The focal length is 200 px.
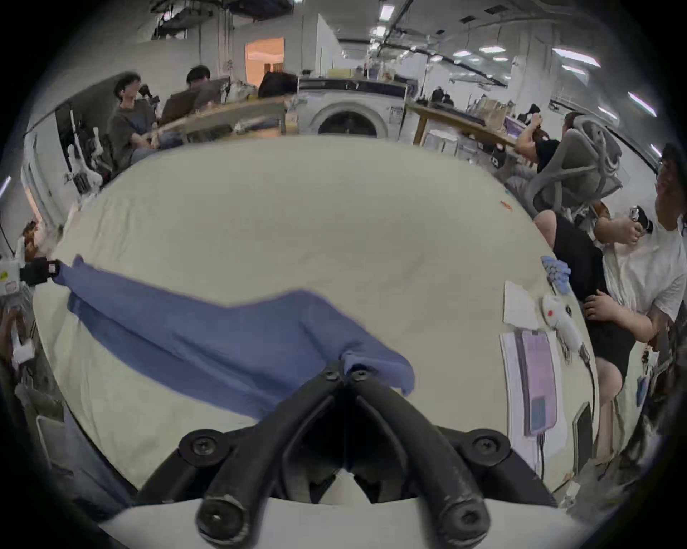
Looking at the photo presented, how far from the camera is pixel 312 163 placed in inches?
20.04

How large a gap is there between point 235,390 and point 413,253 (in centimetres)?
29.7

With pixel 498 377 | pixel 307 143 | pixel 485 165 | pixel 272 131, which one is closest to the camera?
pixel 498 377

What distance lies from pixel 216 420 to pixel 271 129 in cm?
182.0

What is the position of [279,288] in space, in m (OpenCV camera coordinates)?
(-0.082, 0.017, 0.252)

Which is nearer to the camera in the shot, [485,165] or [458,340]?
[458,340]

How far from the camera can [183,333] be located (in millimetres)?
182

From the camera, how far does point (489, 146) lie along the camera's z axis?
9.817ft

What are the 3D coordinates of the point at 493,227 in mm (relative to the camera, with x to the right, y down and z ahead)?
(355, -112, 389)

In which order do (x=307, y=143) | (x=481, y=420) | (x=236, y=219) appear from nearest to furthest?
1. (x=481, y=420)
2. (x=236, y=219)
3. (x=307, y=143)

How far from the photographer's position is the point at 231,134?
4.353 ft

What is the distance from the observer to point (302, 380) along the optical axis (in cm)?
16.5

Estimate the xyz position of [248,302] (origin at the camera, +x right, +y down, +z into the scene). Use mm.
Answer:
(-117, 34, 233)

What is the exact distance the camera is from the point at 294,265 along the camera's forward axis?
27.6 centimetres

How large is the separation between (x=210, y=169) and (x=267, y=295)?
0.536m

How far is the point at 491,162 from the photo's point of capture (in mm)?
2801

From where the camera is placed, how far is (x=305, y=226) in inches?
12.95

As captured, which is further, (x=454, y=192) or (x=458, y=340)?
(x=454, y=192)

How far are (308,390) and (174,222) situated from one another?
45.2 cm

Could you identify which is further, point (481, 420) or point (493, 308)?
point (493, 308)

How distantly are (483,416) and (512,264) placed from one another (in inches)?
11.86

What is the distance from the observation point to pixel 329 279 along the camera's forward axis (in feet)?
0.872

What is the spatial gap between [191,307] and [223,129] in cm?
198.7
